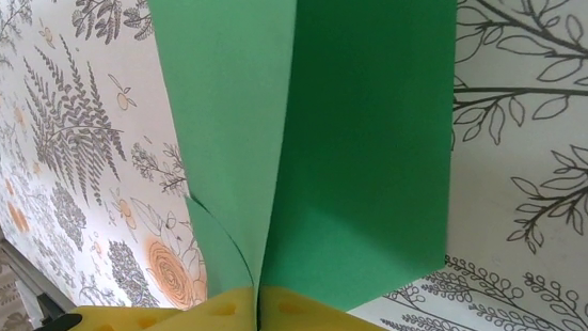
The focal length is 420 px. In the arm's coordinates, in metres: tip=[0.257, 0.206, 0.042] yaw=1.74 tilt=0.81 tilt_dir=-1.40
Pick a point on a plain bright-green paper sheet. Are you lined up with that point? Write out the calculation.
Plain bright-green paper sheet: at (302, 8)
Where the gripper would land if it went straight down: (313, 263)
Error right in the picture ≈ -0.007 m
Error up in the picture ≈ 0.062 m
Picture right, in the arm's axes = (cos(yaw), sin(yaw)) = (cos(1.74), sin(1.74)) = (-0.168, 0.986)
Picture up, in the arm's axes = (-sin(yaw), cos(yaw)) = (-0.986, -0.168)
Move = error right · picture right + error up · picture up = -0.007 · (-0.168, 0.986) + 0.062 · (-0.986, -0.168) = (-0.060, -0.017) m
Target = tip + move = (0.257, 0.206) + (-0.060, -0.017) = (0.197, 0.189) m
Distance to move = √((-0.060)² + (-0.017)²) = 0.062 m
Lined up (within 0.02 m)? 0.062 ≥ 0.02, so no
